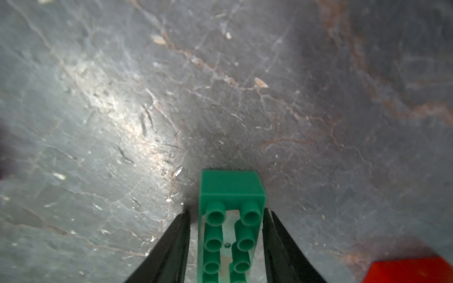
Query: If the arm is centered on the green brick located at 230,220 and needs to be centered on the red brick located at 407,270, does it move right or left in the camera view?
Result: Right.
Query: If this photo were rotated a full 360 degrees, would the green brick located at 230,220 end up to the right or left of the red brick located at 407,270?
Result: Left.
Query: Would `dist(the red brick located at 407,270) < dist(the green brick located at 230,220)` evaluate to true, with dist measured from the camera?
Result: No.
